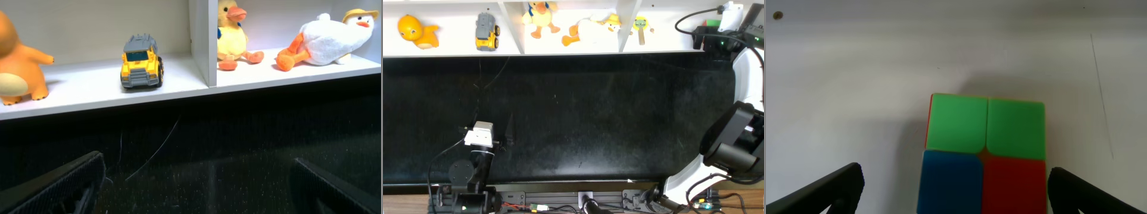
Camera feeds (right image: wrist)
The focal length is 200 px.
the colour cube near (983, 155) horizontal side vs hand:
right
